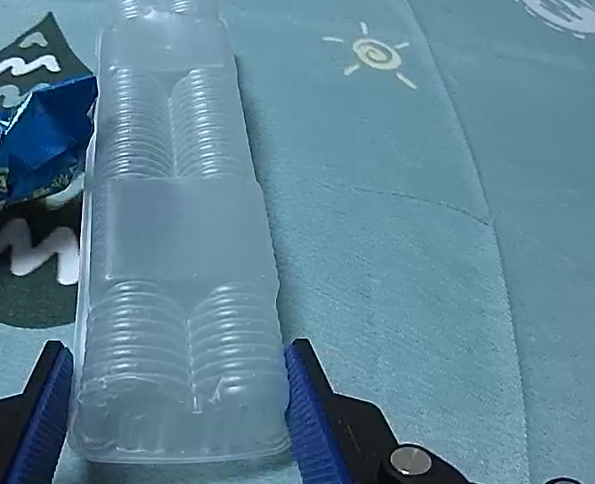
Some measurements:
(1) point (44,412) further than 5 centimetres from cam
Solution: Yes
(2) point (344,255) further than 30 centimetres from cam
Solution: No
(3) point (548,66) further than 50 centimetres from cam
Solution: No
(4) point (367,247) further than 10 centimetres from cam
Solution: Yes
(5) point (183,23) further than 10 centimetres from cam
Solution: Yes
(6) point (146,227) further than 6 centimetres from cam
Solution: Yes
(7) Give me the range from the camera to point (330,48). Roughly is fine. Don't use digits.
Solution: Twenty-four centimetres
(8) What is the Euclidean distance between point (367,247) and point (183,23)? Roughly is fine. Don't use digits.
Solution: Ten centimetres
